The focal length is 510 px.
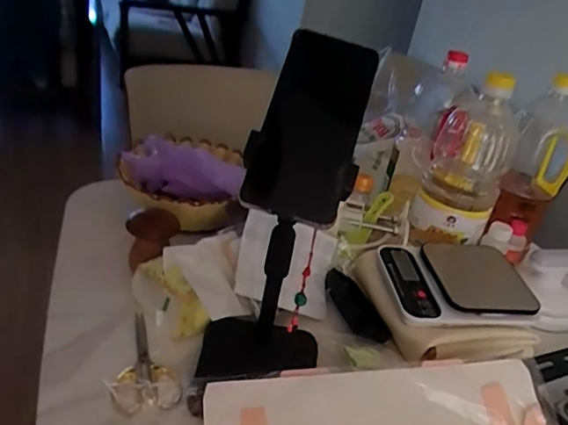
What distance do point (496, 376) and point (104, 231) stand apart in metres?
0.492

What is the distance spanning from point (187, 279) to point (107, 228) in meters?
0.195

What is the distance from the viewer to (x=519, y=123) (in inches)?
27.68

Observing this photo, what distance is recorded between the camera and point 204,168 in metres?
0.701

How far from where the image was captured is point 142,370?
500 millimetres

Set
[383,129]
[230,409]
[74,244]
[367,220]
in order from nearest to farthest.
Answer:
[230,409] → [74,244] → [367,220] → [383,129]

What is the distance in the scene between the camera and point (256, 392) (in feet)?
1.475

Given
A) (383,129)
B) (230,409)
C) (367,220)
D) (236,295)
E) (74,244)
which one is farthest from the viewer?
(383,129)

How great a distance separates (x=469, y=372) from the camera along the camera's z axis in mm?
506

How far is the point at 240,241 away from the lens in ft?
1.882

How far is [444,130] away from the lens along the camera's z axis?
68.5 centimetres

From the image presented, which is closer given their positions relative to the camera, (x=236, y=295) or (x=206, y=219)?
(x=236, y=295)

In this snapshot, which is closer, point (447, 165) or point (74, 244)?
point (74, 244)

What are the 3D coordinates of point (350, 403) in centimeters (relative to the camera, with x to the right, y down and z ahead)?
(6.0, 17.3, 45.9)

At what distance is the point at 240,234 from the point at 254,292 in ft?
0.232

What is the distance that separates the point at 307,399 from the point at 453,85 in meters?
0.508

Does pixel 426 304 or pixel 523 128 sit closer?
pixel 426 304

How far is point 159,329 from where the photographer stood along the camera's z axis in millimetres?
528

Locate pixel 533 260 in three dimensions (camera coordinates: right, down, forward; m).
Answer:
(0.322, 0.062, 0.656)

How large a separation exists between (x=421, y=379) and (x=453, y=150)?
0.354 metres

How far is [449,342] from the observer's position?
55.4cm

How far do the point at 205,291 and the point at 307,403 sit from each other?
15.8cm

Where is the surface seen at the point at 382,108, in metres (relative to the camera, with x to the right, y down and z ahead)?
(0.255, -0.271, 1.320)
